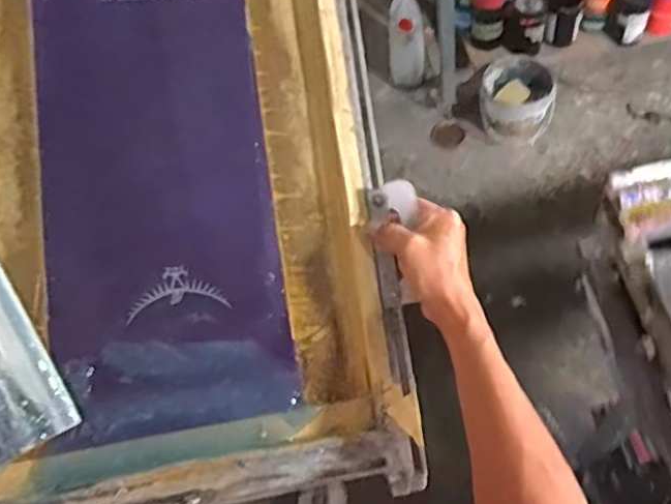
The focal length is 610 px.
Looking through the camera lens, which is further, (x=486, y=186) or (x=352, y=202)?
(x=486, y=186)

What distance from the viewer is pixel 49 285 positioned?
58.8cm

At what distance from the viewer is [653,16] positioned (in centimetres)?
165.3

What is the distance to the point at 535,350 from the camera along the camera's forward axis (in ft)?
4.861

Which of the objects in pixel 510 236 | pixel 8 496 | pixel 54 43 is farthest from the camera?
pixel 510 236

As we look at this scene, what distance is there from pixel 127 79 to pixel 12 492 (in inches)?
14.87

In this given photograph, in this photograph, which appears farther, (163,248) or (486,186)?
(486,186)

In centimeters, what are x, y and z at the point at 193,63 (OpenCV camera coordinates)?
(-14.0, -19.2, 64.0)

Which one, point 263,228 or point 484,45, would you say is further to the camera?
point 484,45

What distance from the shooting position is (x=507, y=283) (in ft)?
5.094

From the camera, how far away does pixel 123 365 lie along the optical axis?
1.914 feet

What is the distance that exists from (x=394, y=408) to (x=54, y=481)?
289mm

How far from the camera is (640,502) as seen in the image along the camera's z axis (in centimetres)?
116.2

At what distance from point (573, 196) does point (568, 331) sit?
0.451 meters

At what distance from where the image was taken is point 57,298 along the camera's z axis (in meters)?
0.588

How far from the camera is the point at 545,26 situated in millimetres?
1678

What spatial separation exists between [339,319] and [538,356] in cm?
102.5

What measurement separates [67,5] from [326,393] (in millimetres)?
456

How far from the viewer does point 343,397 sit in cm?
59.3

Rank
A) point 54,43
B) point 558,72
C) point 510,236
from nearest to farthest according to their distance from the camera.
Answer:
point 54,43 < point 510,236 < point 558,72

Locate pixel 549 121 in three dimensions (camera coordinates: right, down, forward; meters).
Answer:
(0.647, -0.393, 1.746)

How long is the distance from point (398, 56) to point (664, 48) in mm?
863

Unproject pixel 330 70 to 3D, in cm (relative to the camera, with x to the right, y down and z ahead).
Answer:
(-0.3, -18.4, 61.8)
